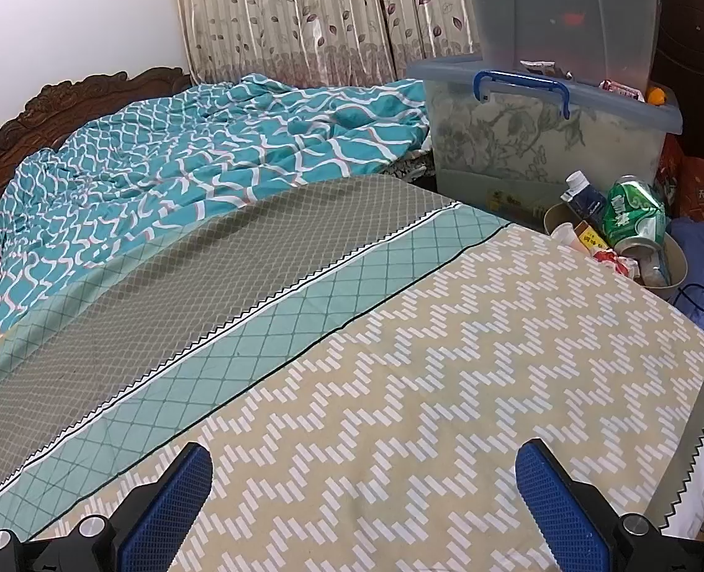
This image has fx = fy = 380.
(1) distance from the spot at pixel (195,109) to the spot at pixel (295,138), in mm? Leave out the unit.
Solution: 1219
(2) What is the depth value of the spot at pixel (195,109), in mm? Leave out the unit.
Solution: 1702
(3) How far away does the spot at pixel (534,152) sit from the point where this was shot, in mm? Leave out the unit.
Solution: 528
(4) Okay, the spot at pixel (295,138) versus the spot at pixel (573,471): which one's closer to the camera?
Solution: spot at pixel (573,471)
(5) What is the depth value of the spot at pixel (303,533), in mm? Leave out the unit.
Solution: 186
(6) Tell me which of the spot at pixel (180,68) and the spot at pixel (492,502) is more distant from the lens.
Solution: spot at pixel (180,68)
